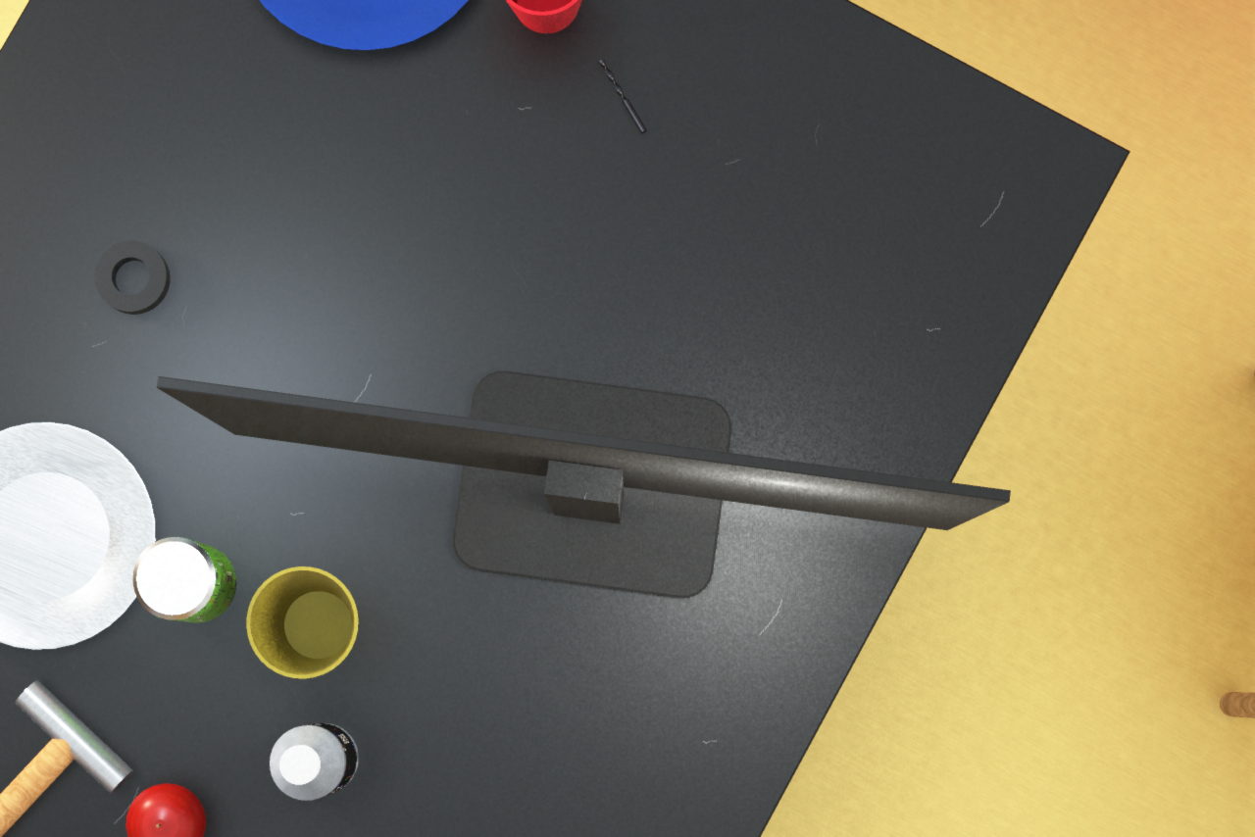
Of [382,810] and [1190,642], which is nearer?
[382,810]

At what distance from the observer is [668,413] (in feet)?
7.401

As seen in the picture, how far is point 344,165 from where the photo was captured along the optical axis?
7.503 feet

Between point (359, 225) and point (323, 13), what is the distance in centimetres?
18.5

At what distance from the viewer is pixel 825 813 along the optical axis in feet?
9.952

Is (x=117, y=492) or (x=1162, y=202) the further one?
(x=1162, y=202)

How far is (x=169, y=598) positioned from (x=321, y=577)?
123 millimetres

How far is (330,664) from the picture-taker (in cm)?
215.8

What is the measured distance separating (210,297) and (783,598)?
0.548 meters

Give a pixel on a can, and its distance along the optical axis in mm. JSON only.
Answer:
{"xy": [183, 580], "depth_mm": 2132}

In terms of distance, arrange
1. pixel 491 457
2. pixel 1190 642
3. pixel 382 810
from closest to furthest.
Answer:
pixel 491 457 < pixel 382 810 < pixel 1190 642

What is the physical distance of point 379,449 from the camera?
2127 millimetres

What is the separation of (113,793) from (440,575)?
32.7 centimetres

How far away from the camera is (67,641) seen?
2.232 m

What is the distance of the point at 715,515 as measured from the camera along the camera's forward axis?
88.49 inches

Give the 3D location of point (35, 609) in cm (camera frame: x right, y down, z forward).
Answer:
(-49.5, 16.0, 224.4)

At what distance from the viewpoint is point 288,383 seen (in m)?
2.269

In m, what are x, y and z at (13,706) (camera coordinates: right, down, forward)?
(-0.514, 0.241, 2.244)
